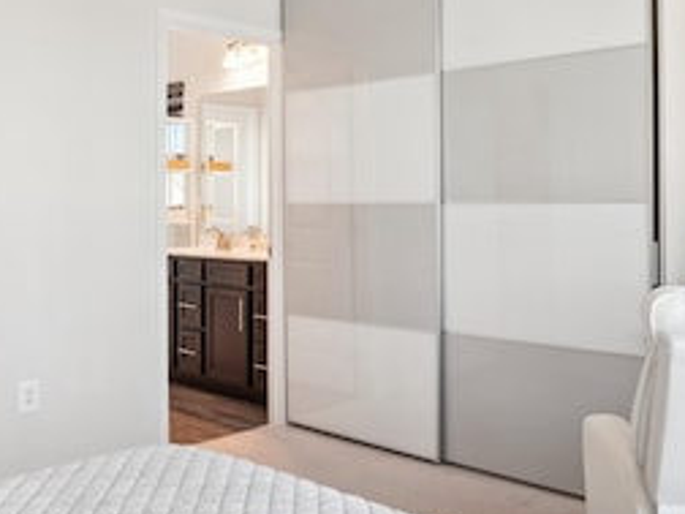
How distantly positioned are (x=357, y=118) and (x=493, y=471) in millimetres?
1782

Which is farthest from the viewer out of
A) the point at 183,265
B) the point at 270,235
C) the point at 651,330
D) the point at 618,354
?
the point at 183,265

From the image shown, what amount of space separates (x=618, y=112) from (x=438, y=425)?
1.62 metres

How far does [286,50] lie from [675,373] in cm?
315

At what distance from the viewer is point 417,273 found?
12.5ft

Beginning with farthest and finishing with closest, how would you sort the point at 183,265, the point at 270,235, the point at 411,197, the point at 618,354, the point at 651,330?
the point at 183,265
the point at 270,235
the point at 411,197
the point at 618,354
the point at 651,330

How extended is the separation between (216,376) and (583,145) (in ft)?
9.45

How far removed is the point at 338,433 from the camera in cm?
424

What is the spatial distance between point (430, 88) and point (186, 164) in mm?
2772

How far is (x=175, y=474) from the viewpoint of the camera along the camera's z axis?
1.70 metres

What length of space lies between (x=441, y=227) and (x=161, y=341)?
54.6 inches

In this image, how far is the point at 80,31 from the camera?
3.46 metres

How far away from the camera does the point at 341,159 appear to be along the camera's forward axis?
4.12m

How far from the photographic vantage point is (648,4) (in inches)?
119

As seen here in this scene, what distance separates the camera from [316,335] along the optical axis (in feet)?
14.1

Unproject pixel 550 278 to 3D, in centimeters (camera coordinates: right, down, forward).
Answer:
(86, 8, 335)

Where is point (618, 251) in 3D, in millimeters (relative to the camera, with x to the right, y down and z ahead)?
(1076, -26, 3134)

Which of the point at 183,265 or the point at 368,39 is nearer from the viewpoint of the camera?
the point at 368,39

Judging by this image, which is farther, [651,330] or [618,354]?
[618,354]

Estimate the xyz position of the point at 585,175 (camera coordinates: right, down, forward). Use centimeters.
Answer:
(98, -33, 321)

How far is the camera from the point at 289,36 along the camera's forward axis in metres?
4.30

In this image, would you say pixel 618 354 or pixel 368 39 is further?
pixel 368 39

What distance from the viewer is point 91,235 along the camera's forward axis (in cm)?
354
